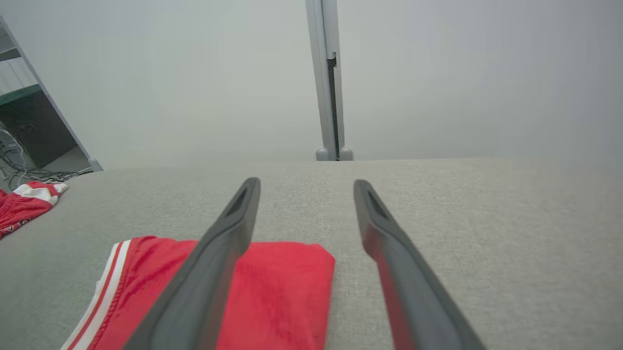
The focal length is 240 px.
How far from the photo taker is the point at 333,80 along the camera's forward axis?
0.62m

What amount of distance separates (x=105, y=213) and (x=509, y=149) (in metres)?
0.88

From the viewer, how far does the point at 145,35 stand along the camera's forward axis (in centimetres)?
63.1

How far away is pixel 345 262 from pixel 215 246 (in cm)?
18.2

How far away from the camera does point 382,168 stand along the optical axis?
0.38m

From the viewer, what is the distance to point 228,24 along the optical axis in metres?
0.58

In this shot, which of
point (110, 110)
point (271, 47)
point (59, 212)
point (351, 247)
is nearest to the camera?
point (351, 247)

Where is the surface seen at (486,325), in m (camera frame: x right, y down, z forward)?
(0.132, 0.115, 0.170)

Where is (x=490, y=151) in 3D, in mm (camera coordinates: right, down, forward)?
(470, -53, 610)

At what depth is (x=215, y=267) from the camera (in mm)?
66

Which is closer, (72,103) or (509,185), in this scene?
(509,185)

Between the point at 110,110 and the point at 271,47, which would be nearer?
the point at 271,47

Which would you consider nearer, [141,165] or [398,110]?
[398,110]

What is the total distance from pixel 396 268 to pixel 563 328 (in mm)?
204

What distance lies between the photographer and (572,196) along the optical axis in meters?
0.27

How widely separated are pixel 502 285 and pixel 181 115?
0.84 meters

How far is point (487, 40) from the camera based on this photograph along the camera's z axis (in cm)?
48.8

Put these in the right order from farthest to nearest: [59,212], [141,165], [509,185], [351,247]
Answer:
[141,165] > [59,212] > [509,185] > [351,247]

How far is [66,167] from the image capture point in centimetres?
162.0

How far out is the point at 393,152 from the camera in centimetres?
67.1

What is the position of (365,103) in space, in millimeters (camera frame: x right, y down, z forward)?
(143, -178, 614)

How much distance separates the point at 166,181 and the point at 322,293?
14.95 inches

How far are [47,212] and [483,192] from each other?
698 mm
